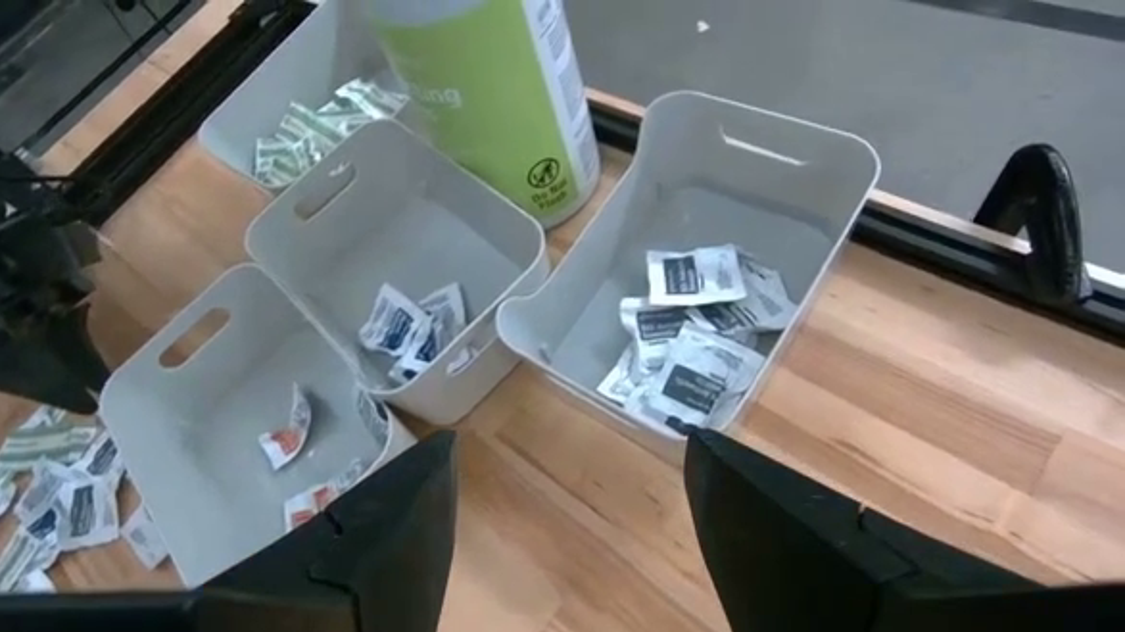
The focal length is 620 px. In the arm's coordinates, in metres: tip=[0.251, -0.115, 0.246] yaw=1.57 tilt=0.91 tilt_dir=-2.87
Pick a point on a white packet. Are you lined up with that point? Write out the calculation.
White packet: pixel (692, 277)
Where the gripper would land if it went straight down: (704, 604)
Gap right in the picture ≈ 0.019 m
Gap up in the picture ≈ 0.186 m
Picture right, in the arm's axes = (cos(yaw), sin(yaw)) = (cos(1.57), sin(1.57)) = (0.001, 1.000)
Picture up, in the arm's axes = (-sin(yaw), cos(yaw)) = (-1.000, 0.001)
Move = gap right × picture right + gap up × picture up = 0.019 × (0.001, 1.000) + 0.186 × (-1.000, 0.001) = (-0.186, 0.019) m
New position = tip + move = (0.251, -0.115) + (-0.186, 0.019) = (0.065, -0.096) m
Length of the move = √((-0.186)² + 0.019²) = 0.187 m
Lined up (within 0.02 m)? 0.187 ≥ 0.02, so no
